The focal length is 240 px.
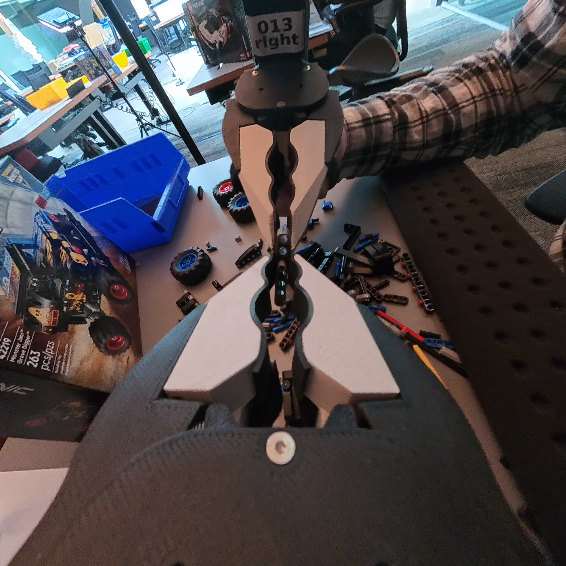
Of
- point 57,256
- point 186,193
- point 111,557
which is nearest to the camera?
point 111,557

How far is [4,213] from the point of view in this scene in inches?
8.81

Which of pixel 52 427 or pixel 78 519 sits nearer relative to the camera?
pixel 78 519

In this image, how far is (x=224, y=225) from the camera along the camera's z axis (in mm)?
401

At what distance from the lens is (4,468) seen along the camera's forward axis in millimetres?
265

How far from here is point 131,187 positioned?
52.8 centimetres

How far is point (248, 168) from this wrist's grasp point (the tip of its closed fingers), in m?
0.071

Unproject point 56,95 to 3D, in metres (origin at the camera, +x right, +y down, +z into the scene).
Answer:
(-1.926, -1.590, 2.019)

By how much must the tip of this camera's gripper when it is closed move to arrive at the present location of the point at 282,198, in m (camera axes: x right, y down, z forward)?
(-0.001, -0.063, 0.069)

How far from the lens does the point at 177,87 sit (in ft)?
12.951

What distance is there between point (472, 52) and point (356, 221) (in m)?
2.817

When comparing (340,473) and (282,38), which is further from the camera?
(282,38)

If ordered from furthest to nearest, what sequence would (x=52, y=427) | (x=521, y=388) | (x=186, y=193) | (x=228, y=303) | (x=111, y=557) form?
1. (x=186, y=193)
2. (x=52, y=427)
3. (x=521, y=388)
4. (x=228, y=303)
5. (x=111, y=557)

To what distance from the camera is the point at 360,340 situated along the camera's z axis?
0.258 feet

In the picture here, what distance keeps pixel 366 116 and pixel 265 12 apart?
144 mm

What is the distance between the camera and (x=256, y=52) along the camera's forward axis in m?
0.183

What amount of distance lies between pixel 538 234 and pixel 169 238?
1369 millimetres

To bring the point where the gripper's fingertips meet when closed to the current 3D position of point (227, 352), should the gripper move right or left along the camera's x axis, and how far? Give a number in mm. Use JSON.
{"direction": "left", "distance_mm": 18}

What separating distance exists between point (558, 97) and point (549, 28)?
0.201 ft

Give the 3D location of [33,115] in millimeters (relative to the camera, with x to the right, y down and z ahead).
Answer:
(-2133, -1437, 2032)

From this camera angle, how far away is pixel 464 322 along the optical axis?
19.3 cm

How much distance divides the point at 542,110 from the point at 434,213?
15.5 centimetres

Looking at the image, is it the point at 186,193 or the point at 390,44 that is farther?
the point at 186,193

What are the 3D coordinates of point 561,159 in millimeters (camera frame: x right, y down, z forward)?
(1342, -594, 1144)

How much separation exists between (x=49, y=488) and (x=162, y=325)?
180 millimetres

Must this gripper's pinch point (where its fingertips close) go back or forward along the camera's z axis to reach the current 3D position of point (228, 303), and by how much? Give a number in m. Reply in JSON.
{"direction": "back", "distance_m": 0.057}

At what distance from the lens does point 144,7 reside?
3.731m
